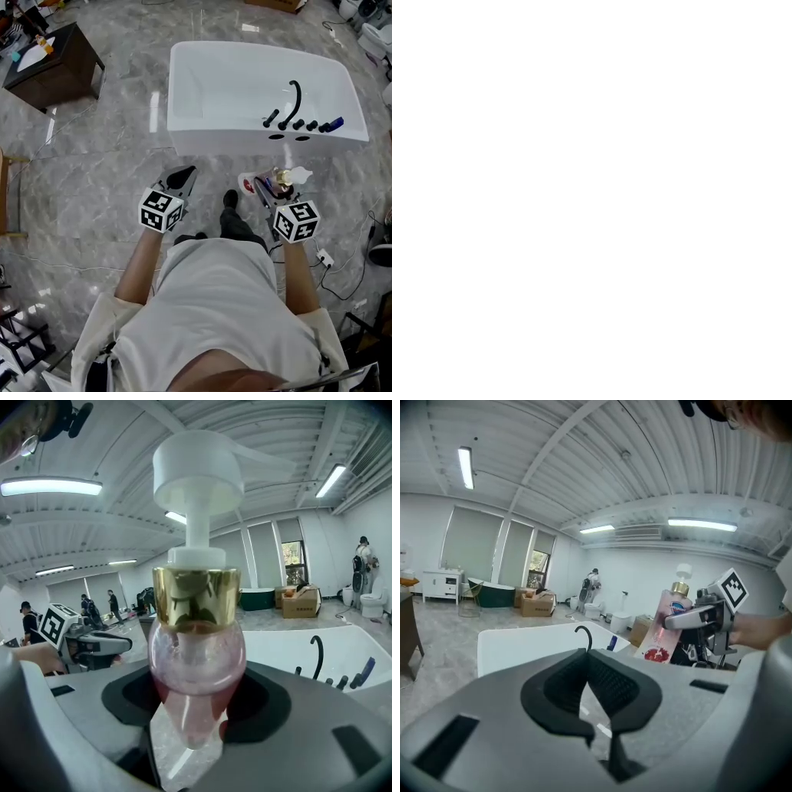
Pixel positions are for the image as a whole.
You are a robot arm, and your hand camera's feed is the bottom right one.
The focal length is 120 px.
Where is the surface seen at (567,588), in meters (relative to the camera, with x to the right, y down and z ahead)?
(-1.259, -0.354, 4.939)

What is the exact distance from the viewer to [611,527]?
2.71 m

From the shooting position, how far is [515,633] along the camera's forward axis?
1.01 metres

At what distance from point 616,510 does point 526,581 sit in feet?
11.86

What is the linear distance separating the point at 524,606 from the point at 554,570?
224.0 cm

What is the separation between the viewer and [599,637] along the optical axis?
1.60m

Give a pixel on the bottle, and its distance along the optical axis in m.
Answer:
(661, 635), 0.205 m

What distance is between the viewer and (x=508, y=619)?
2.17m

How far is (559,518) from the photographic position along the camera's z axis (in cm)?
331.5

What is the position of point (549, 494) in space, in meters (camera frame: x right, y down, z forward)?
(-1.031, -2.354, 1.996)

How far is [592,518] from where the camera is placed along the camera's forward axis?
2646 millimetres

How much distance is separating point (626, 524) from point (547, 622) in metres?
3.38

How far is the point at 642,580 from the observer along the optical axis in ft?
11.48

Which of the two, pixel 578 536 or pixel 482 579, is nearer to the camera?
pixel 482 579

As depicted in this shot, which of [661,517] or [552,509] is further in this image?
[552,509]

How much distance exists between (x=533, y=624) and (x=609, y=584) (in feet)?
9.52

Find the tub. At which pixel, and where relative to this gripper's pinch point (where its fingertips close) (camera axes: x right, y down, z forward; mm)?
(534,641), offset (-699, 480, 1057)

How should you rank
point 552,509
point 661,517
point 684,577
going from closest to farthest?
point 684,577 < point 661,517 < point 552,509

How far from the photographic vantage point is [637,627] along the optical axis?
2556 millimetres
